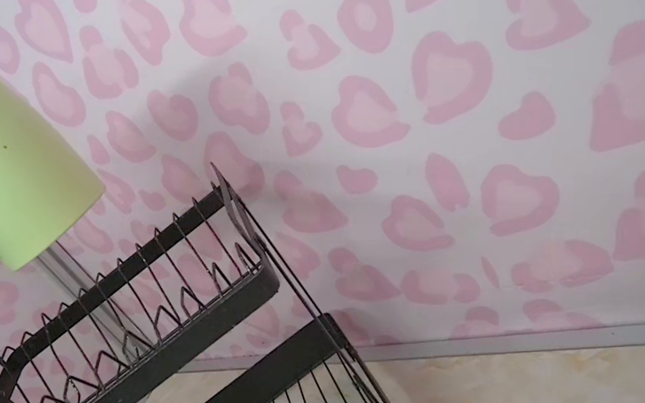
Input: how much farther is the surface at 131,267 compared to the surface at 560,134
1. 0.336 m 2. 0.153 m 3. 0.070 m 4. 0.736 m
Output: 3. 0.070 m
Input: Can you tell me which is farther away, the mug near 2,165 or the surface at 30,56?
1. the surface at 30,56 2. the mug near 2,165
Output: 1. the surface at 30,56
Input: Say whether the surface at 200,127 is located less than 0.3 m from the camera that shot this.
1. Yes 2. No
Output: 2. No
